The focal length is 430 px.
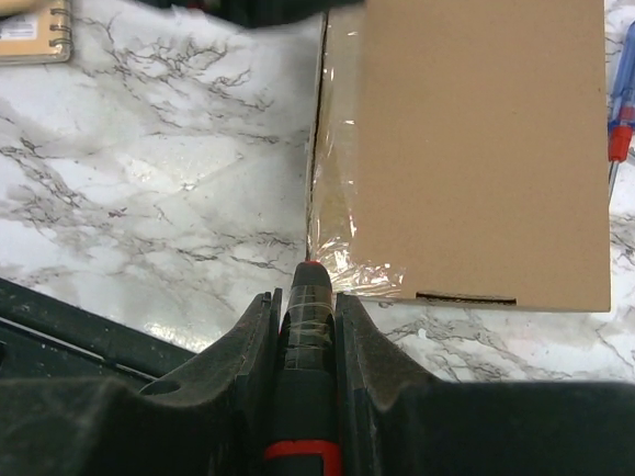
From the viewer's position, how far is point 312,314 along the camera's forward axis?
131 mm

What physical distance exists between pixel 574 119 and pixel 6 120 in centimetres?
41.3

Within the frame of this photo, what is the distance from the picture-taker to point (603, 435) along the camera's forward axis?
30mm

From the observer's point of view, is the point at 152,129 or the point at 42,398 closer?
the point at 42,398

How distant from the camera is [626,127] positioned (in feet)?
1.03

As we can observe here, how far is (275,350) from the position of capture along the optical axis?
4.59 inches

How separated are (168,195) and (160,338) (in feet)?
0.35

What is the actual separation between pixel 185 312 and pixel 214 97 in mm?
167

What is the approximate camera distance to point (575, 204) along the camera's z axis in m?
0.26

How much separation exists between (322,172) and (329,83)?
2.27 inches

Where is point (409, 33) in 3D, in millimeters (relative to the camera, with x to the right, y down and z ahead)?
(60, -132, 278)

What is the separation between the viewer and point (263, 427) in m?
0.10

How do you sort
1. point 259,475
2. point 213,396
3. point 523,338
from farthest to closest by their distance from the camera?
point 523,338, point 259,475, point 213,396

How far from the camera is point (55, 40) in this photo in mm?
331

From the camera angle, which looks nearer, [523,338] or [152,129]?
[523,338]

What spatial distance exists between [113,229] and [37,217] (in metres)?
0.06

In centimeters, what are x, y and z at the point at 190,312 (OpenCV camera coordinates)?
(-9.5, 5.5, 32.2)

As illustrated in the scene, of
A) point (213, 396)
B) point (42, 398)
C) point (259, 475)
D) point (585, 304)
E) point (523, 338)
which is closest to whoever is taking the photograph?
point (42, 398)

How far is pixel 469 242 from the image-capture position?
262mm

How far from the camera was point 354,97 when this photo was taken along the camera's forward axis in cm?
27.4

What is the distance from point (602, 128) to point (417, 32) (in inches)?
5.26

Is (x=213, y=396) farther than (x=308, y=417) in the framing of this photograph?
No

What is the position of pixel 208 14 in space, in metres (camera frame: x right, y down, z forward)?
(-0.037, -0.077, 0.151)
